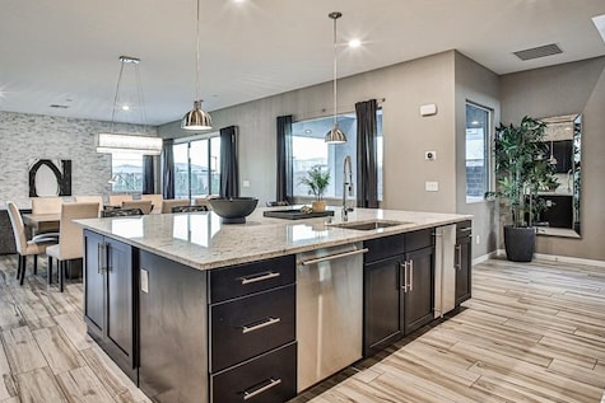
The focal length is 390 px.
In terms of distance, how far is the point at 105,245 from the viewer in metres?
2.52

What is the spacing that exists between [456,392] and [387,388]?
1.26ft

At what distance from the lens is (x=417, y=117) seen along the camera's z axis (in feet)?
17.5

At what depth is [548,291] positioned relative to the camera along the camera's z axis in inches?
171

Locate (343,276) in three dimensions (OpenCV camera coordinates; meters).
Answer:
(0.24, 0.44, 2.36)

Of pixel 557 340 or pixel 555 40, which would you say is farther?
pixel 555 40

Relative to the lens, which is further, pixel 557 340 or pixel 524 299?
pixel 524 299

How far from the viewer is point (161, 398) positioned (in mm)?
2072

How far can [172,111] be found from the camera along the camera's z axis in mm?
8946

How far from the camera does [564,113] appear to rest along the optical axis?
5.66m

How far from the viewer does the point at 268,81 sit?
6439 millimetres

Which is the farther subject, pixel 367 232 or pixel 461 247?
pixel 461 247

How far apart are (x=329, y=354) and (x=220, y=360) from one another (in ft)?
2.56

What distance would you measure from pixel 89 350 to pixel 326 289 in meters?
1.83

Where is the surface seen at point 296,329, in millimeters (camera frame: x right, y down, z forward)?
(-39, 669, 2083)

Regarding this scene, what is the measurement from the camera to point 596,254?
559 centimetres

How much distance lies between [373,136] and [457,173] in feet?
4.30

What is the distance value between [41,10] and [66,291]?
2.89 metres

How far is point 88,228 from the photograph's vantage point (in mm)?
2748

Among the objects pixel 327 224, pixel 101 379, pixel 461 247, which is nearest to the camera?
pixel 101 379

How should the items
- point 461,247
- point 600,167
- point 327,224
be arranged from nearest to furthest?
1. point 327,224
2. point 461,247
3. point 600,167

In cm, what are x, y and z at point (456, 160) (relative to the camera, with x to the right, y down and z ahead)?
(192, -52, 499)

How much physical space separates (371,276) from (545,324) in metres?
1.85
